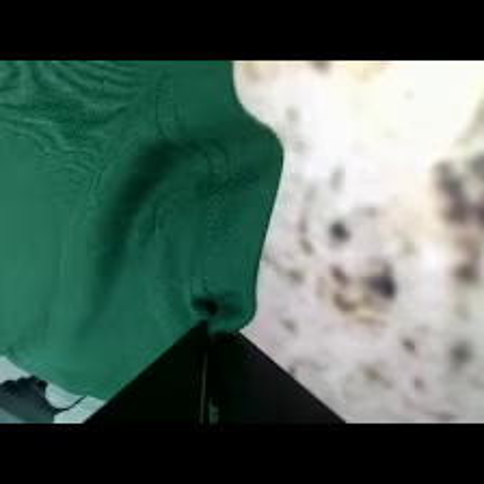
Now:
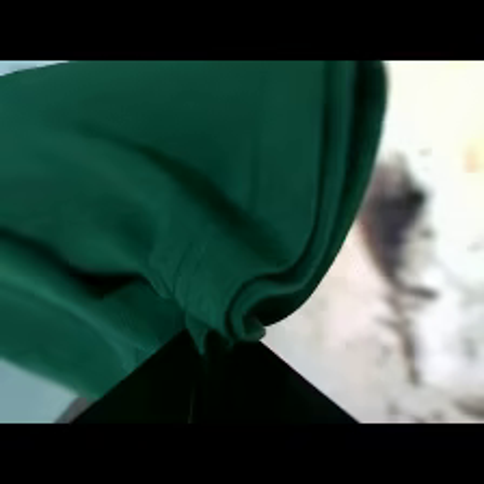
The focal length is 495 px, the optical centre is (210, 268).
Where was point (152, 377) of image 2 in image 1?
on the gripper
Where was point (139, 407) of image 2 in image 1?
on the gripper
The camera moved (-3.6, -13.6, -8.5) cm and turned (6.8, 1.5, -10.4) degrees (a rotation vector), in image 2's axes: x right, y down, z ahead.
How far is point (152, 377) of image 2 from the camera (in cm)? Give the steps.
In image 1: it moves with the camera, so can't triangulate
Depth ≈ 14.4 cm
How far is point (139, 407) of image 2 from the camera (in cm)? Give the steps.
In image 1: it moves with the camera, so can't triangulate
Depth ≈ 12.9 cm
